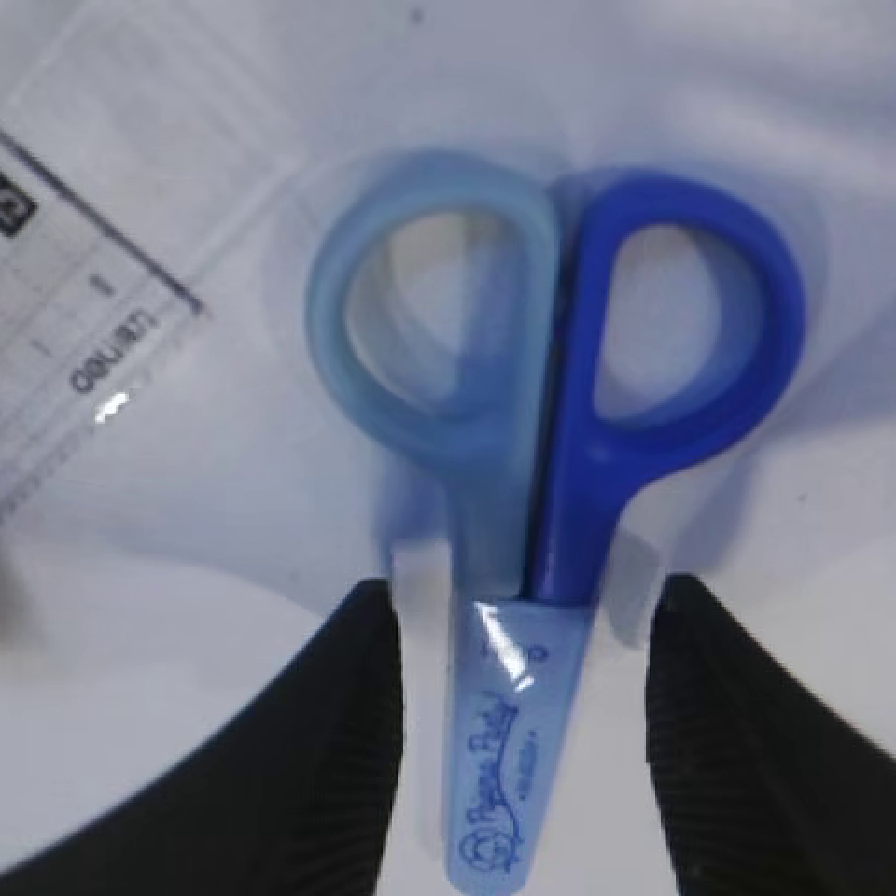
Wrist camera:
Give the straight-line distance between the scissors at pixel (536, 521) and the tool tip.
1.5 cm
From the jaws, how far left or right is the ruler at pixel (38, 299)?
left 4.6 cm
